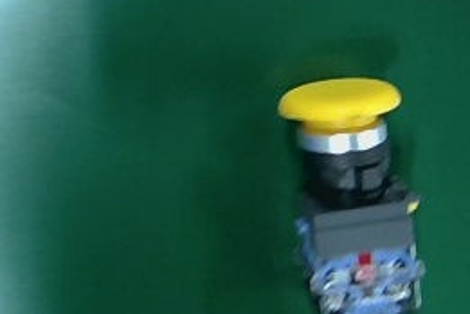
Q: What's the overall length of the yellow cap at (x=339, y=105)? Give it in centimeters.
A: 4.0 centimeters.
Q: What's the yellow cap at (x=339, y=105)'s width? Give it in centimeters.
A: 2.0 centimeters.
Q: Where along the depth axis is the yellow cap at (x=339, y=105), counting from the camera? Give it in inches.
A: 11.2 inches.
